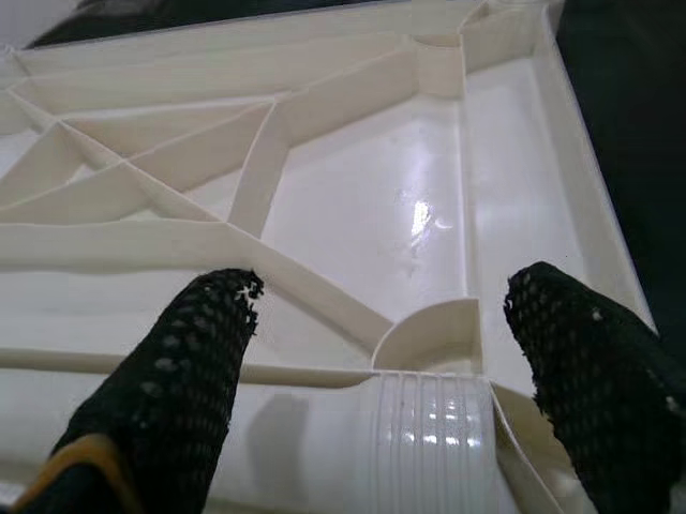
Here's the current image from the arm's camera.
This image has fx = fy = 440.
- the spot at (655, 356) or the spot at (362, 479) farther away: the spot at (362, 479)
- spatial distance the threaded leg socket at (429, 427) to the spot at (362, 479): 20 mm
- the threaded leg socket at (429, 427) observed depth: 106 mm
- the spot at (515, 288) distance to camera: 96 mm
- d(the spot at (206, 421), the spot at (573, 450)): 61 mm
